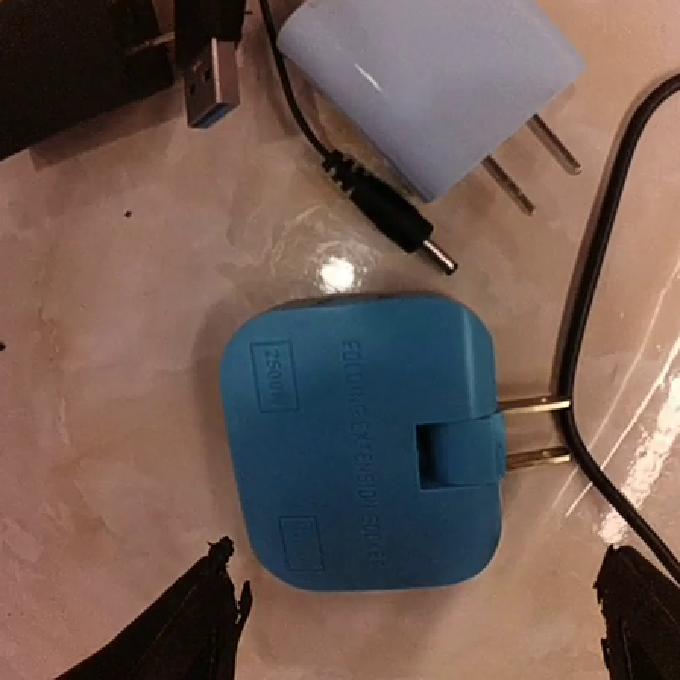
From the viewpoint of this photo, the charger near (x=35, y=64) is 84 mm away.
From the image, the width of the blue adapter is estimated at 57 mm.
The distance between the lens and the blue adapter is 105 mm.
